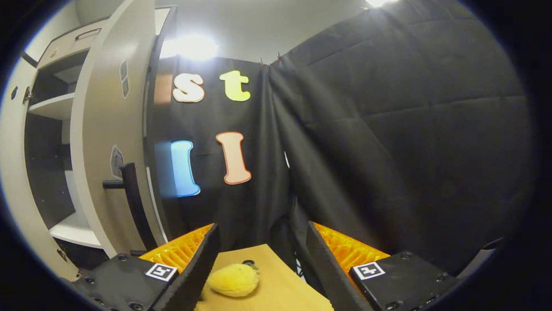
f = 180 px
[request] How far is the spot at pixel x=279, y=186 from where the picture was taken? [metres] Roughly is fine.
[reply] Maybe 1.07m.
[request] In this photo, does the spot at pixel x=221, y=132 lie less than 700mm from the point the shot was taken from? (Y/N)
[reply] N
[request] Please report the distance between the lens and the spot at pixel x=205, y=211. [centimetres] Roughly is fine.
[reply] It's about 81cm away.
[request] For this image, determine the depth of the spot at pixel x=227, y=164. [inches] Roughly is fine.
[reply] About 37in from the camera.
